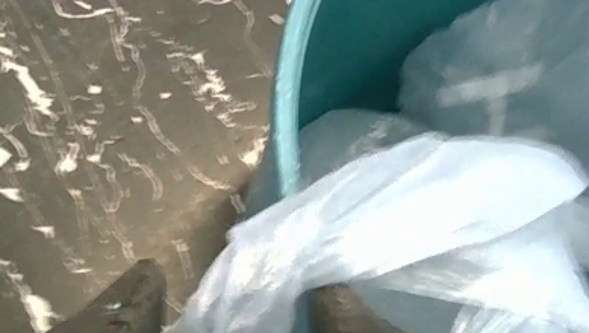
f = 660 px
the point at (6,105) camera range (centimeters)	43.4
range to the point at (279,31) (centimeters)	49.0
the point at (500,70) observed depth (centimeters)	32.8
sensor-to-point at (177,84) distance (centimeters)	46.4
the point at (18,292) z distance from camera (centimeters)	40.6
